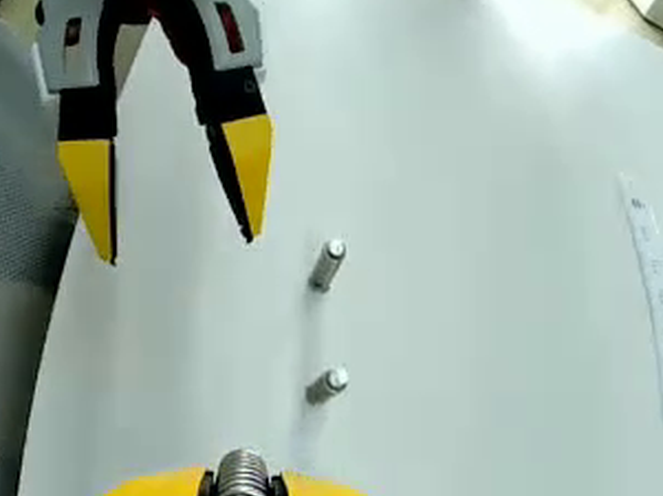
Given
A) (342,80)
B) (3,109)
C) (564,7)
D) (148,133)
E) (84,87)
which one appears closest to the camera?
(84,87)

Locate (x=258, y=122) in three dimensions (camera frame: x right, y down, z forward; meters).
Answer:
(-0.027, -0.048, 0.174)

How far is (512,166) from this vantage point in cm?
46.0

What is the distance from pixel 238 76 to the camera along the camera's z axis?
0.17 meters

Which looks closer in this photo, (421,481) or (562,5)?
(421,481)

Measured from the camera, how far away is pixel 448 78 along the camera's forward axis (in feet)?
1.65

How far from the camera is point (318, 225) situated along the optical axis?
373 mm

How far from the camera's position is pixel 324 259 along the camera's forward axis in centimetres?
31.1

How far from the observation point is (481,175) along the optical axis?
1.450 feet

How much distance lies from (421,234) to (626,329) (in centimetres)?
24.8

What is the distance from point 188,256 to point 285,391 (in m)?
0.12

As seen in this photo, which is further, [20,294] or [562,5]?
[562,5]

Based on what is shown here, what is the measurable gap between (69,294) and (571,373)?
419mm

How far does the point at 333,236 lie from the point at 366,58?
0.766ft

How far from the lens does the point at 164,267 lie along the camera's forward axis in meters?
0.33

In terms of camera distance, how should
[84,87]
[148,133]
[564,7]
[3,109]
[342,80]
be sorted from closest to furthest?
[84,87], [3,109], [148,133], [342,80], [564,7]

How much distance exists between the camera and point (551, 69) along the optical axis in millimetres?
575

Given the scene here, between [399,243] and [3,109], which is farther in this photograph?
[399,243]

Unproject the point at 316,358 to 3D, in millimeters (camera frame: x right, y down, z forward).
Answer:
(-9, 78, 325)

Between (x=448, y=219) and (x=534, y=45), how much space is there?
38.4 cm

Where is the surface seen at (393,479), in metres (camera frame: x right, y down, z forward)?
(0.049, 0.159, 0.297)

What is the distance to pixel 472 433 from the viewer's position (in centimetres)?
32.5

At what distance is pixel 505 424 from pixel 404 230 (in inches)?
7.05
